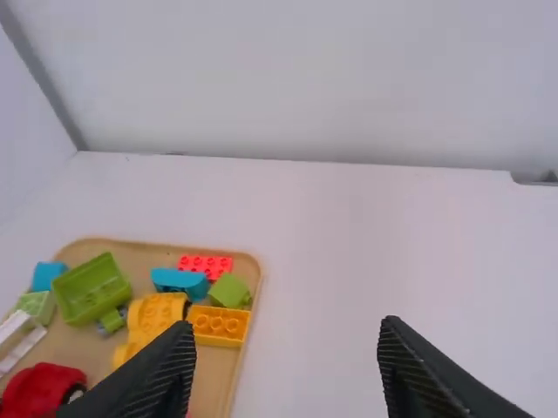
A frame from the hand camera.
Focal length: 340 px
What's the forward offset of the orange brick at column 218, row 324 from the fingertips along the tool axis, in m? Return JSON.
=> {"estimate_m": 0.184}
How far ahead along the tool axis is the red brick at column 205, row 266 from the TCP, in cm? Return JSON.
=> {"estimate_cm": 26.0}
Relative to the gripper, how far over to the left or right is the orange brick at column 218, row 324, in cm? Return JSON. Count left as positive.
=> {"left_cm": 6.8}
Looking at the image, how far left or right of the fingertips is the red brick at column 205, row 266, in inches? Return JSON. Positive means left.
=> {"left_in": 3.8}
